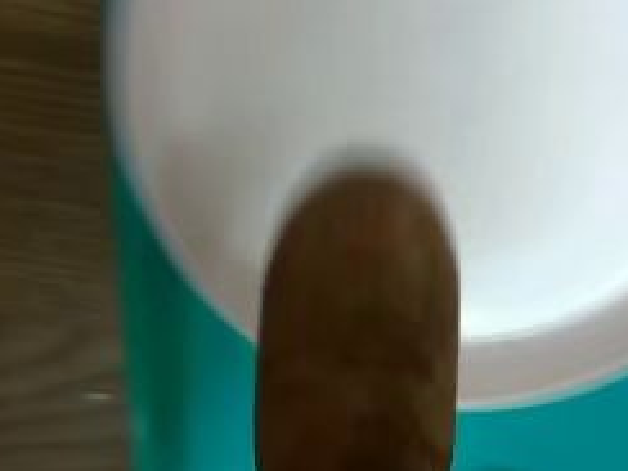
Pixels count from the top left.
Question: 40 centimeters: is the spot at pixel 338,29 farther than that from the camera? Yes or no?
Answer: no

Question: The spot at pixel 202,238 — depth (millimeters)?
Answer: 232 millimeters

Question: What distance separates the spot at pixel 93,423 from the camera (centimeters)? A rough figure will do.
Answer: 28 centimeters

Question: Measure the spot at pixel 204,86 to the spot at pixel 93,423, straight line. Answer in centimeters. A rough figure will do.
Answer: 12 centimeters

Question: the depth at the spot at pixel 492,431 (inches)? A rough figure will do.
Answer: 11 inches

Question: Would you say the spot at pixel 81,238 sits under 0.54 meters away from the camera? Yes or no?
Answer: yes

